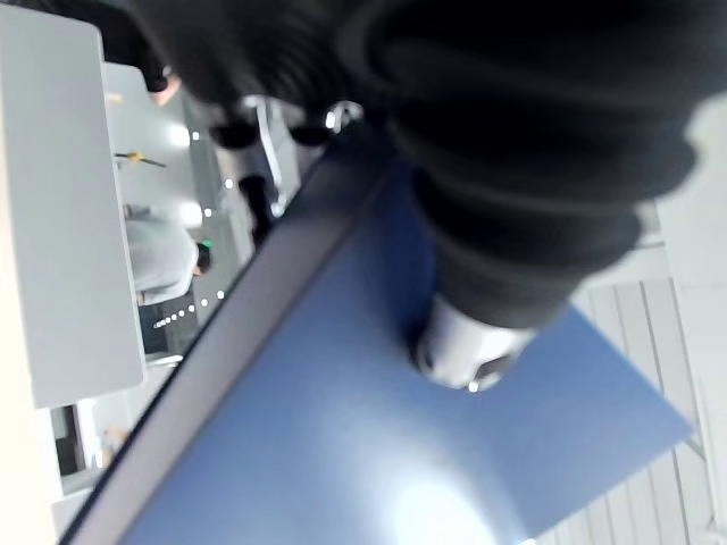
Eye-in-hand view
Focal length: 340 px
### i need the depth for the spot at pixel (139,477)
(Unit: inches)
Roughly 4 in.

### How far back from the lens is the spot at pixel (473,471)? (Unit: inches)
Maybe 5 in.

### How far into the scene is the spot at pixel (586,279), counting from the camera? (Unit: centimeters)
I'd say 6 cm.

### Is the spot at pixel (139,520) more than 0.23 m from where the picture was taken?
No.

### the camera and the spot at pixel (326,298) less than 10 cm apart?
Yes.

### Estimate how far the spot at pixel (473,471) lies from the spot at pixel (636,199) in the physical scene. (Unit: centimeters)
About 12 cm.

